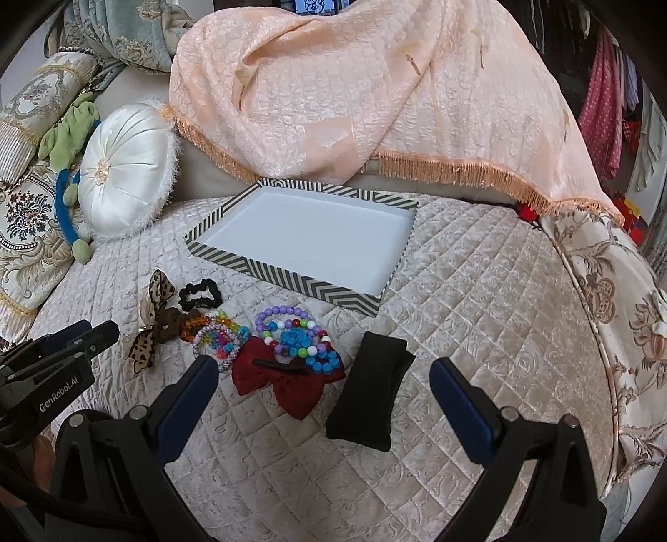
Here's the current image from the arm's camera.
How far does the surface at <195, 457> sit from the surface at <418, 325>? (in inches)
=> approx. 10.8 inches
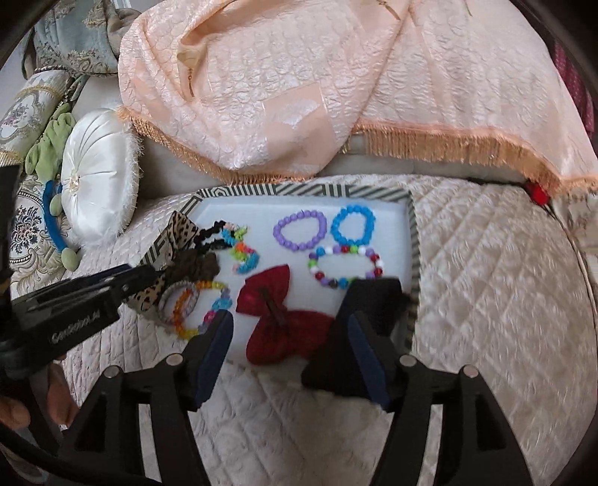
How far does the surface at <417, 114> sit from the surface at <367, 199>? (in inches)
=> approx. 5.8 inches
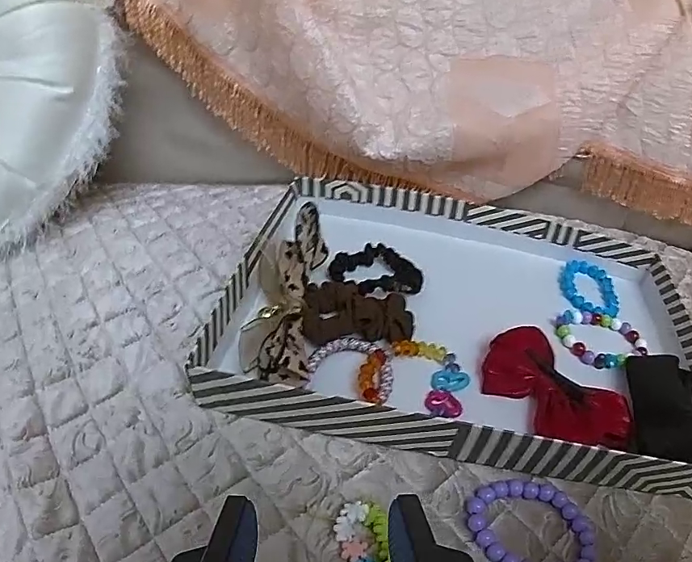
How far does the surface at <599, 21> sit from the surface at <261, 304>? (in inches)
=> approx. 16.1 inches
